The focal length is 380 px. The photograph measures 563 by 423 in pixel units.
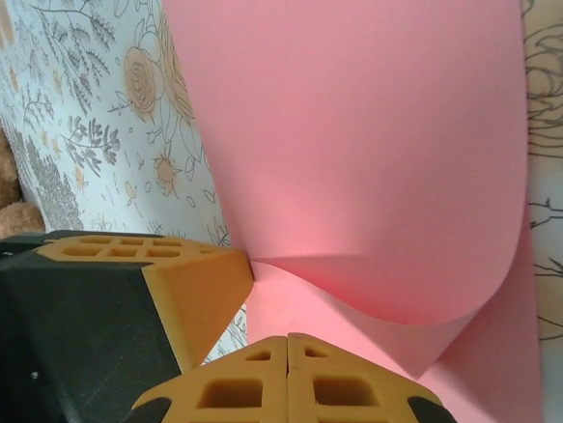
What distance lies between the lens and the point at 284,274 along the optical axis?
0.121 m

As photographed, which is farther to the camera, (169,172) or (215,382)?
(169,172)

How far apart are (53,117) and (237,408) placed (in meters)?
0.281

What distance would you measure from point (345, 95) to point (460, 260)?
0.142 ft

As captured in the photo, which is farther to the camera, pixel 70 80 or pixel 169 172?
pixel 70 80

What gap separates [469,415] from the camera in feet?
0.282

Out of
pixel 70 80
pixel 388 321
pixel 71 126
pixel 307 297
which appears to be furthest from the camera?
pixel 71 126

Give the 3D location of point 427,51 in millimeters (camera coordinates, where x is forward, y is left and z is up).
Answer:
(70, -27, 30)

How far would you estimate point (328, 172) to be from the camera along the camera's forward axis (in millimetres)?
96

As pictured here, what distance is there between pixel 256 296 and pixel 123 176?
0.370 feet

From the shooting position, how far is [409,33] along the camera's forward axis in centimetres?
7.1

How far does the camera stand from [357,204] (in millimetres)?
92

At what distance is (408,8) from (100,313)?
100mm

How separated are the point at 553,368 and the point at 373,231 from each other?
4.3 centimetres

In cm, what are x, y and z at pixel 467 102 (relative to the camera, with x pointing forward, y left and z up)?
(6.7, -3.3, 1.9)

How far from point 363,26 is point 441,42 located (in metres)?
0.017

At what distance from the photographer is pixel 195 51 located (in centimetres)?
12.3

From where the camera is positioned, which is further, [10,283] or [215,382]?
[10,283]

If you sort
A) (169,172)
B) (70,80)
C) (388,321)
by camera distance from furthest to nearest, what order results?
(70,80) > (169,172) > (388,321)

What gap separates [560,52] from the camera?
56 millimetres

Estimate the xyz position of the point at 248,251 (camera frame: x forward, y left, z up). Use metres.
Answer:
(0.133, 0.011, -0.014)

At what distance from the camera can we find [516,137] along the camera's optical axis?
0.063 m

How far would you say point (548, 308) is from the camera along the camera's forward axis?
6.7 centimetres
